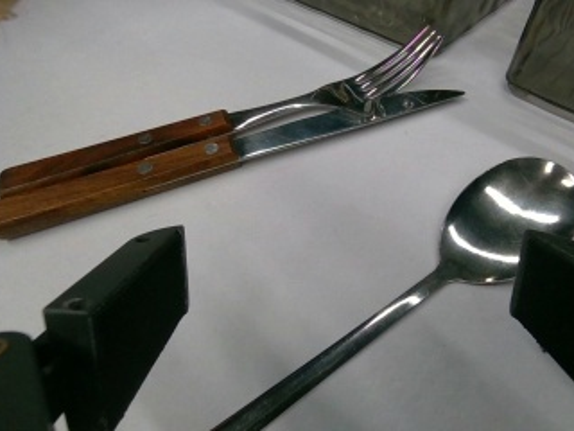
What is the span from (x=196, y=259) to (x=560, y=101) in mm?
166

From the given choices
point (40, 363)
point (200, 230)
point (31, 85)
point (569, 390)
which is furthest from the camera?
point (31, 85)

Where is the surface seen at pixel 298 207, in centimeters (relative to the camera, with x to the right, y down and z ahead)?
(0.5, -0.3, 15.1)

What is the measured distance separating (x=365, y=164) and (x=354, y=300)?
2.38 inches

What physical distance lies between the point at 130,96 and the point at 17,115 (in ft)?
0.192

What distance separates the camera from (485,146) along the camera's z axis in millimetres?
158

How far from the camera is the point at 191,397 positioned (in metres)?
0.115

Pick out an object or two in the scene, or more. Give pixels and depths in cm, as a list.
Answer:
- spoon [433, 279]: 12.5 cm

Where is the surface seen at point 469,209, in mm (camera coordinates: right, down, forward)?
(62, -2, 129)

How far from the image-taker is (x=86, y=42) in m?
0.245

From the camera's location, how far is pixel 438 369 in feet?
0.361

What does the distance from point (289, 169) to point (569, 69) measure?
12.1 centimetres

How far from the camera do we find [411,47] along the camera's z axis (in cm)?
18.6

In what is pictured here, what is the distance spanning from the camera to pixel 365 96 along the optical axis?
17.9 cm

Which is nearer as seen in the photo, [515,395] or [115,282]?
[115,282]

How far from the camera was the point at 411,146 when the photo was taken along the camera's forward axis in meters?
0.163

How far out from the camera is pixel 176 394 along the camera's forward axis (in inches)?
4.56
